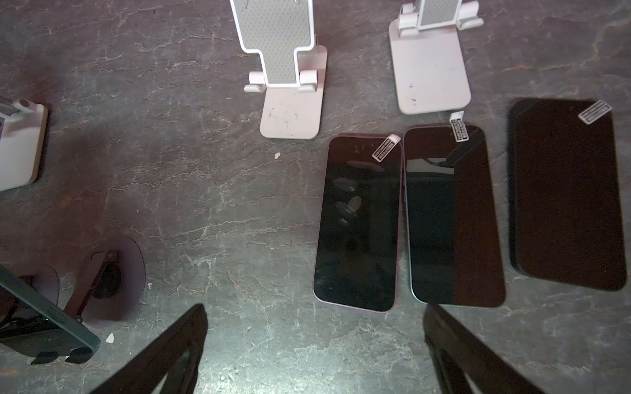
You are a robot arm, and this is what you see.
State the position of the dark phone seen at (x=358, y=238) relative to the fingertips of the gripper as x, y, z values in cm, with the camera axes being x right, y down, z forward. (4.1, -1.3, 10.3)
